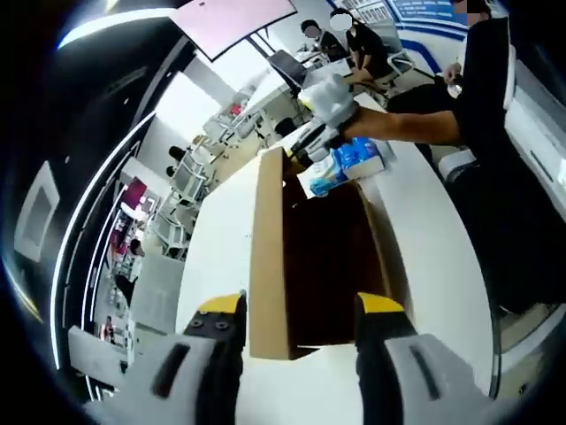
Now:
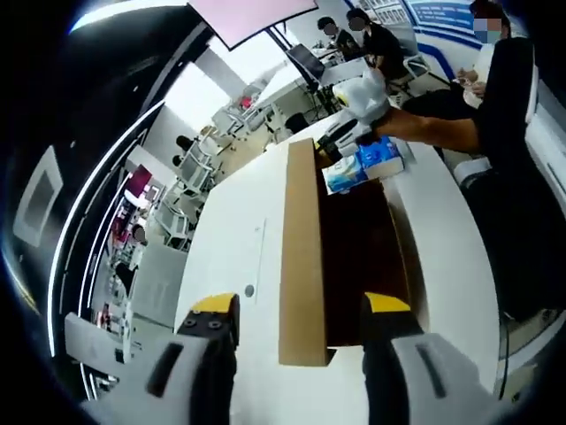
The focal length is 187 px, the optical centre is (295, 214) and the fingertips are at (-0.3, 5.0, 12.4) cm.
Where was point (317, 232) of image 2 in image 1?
[279, 235]
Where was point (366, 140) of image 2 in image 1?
[337, 143]
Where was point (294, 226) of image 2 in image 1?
[261, 230]
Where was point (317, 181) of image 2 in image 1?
[283, 188]
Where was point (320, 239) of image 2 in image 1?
[281, 241]
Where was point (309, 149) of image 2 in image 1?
[278, 157]
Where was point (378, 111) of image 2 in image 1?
[344, 114]
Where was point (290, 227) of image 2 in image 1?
[257, 231]
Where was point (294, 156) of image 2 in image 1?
[265, 165]
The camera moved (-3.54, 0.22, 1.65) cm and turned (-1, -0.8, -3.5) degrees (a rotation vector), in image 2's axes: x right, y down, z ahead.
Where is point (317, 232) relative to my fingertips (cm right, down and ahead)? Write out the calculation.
Same point in image 1: (279, 235)
Lens distortion: small
With the camera's turn undone = (279, 235) rotated by (1, 0.8, 3.5) degrees = (281, 231)
Shift in x = 281 − 317 = -36 px
Pixels from centre = 281 − 295 = -14 px
Depth = (focal length × move right − pixels from centre × move ahead) ÷ shift = (187 × (-3.54) − (-14) × 1.65) ÷ (-36) = (-661.98 − (-23.1)) ÷ (-36) = -638.88 ÷ (-36) = 17.7 cm
Right of the camera = (x − centre x) × depth ÷ focal length = (317 − 295) × 17.7 ÷ 187 = 2.1 cm
Down from the camera = (y − centre y) × depth ÷ focal length = (232 − 214) × 17.7 ÷ 187 = 1.7 cm
From the fingertips = (right, down, depth) − fingertips = (2.1, 1.7, 17.7) − (-0.3, 5.0, 12.4) = (2.4, -3.3, 5.3) cm
Between the fingers? no
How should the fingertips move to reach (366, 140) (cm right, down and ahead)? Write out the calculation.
Same point in image 1: (337, 143)
Lens distortion: too large to triangulate
Depth by eye ≈ 26.4 cm
Right of the camera ≈ 11.3 cm
Down from the camera ≈ -11.7 cm
From the fingertips = (right, down, depth) − fingertips = (11.3, -11.7, 26.4) − (-0.3, 5.0, 12.4) = (11.6, -16.7, 14.0) cm
Between the fingers? no
